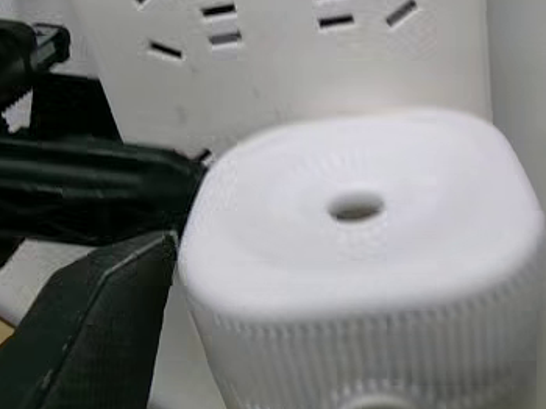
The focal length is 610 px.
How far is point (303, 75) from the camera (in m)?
0.131
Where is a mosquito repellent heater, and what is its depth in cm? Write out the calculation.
Position in the image: (359, 280)
Endpoints: (200, 334), (537, 334)
Size in pixels = 537 − 200 = 337 px
Physical size ≈ 4.8 cm
Distance from the camera = focal length × physical size / size in pixels = 610 × 4.8 / 337 = 8.7 cm
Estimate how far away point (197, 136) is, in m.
0.140
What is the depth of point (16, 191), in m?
0.136
